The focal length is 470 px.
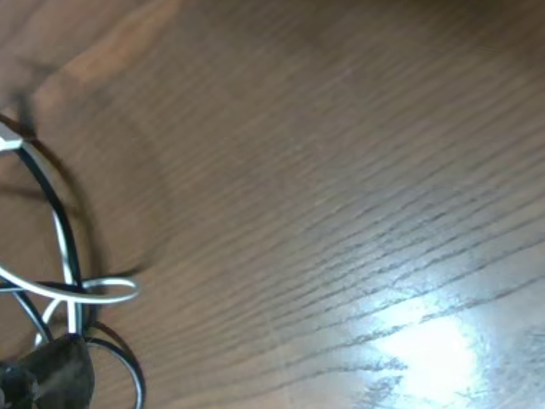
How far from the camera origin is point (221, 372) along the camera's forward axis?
241mm

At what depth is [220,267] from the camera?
226mm

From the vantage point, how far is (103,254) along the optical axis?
0.249 meters

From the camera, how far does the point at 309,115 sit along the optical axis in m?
0.192

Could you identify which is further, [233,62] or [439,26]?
[233,62]

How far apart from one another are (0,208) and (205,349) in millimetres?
138

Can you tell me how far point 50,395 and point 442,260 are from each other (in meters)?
0.150

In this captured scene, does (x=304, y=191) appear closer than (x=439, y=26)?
No

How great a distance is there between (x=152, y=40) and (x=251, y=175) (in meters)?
0.073

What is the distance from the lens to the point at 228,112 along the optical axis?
0.205 m

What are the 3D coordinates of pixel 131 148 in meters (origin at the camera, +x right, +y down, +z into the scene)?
(-0.066, -0.027, 0.227)

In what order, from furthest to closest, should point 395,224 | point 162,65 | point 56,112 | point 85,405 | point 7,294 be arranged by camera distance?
point 7,294, point 56,112, point 162,65, point 395,224, point 85,405

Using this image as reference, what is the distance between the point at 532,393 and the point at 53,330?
0.252 m

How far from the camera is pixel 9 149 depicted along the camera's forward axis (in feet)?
0.833

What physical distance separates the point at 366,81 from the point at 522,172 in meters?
0.069

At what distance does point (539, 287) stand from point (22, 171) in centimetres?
25.5

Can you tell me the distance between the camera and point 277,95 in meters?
0.195

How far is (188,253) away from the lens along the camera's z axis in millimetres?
230

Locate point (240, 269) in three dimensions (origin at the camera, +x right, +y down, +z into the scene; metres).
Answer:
(-0.015, 0.030, 0.222)

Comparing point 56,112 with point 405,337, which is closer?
point 405,337

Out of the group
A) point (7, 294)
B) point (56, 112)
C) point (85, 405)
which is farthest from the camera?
point (7, 294)

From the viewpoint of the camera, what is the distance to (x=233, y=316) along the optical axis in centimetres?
23.0

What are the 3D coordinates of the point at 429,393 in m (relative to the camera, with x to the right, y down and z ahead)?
(0.071, 0.085, 0.202)
